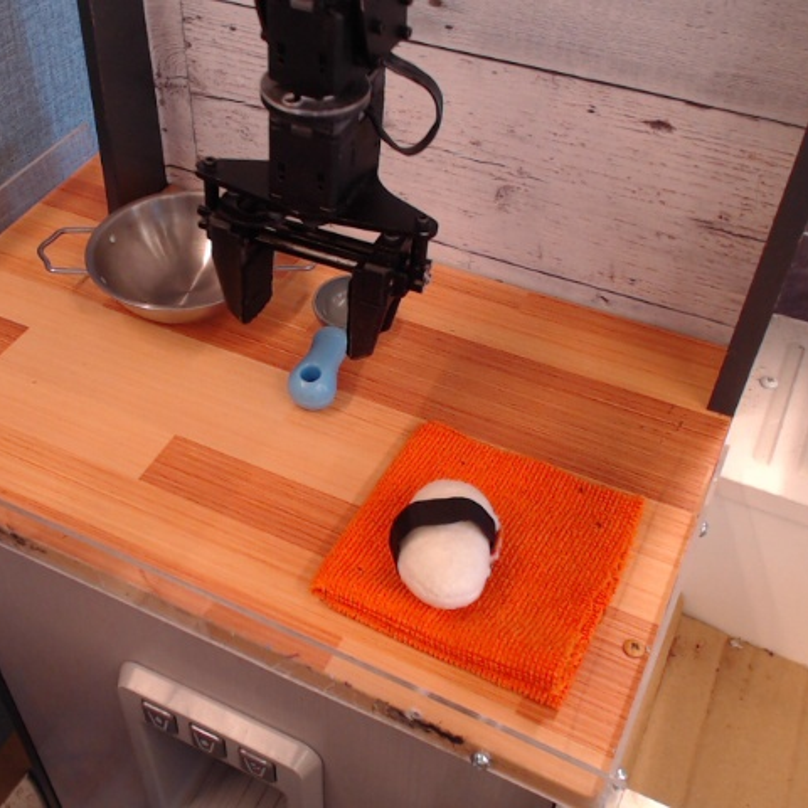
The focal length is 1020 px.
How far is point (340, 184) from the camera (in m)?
0.383
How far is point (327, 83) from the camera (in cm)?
35.3
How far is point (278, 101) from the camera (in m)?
0.359
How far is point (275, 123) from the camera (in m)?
0.373
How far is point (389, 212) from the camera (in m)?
0.391
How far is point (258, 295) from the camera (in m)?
0.449
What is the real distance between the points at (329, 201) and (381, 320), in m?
0.053
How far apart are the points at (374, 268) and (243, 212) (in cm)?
6.4
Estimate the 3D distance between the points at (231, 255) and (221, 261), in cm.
0.7
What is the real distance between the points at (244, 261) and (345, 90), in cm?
9.2
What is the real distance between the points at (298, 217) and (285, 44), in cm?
6.6
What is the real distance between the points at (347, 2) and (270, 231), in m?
0.102
